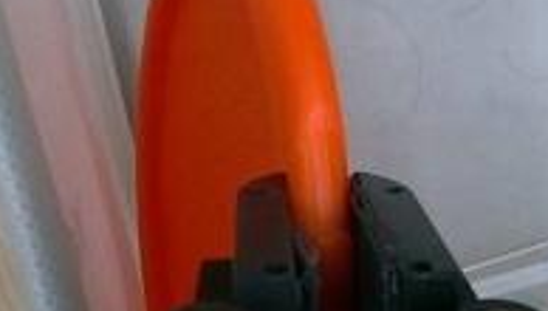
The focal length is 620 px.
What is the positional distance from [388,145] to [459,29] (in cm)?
5.8

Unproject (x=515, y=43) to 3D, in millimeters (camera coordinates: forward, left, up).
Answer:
(273, -106, 49)

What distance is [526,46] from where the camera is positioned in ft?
0.897

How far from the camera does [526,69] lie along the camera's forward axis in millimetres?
275

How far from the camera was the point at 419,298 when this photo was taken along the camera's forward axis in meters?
0.077

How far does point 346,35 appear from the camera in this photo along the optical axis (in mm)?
262

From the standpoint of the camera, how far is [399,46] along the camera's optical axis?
26.6 centimetres

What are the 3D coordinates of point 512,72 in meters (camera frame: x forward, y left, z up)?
(0.275, -0.106, 0.037)

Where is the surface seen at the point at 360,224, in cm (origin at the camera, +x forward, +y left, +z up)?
(9.2, -1.3, -1.1)

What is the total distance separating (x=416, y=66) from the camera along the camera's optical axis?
268 mm

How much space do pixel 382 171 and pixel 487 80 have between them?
0.200 ft

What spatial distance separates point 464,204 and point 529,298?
0.053 meters

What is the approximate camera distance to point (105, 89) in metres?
0.249

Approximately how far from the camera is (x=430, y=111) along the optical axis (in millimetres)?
273

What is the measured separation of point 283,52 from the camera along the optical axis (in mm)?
109
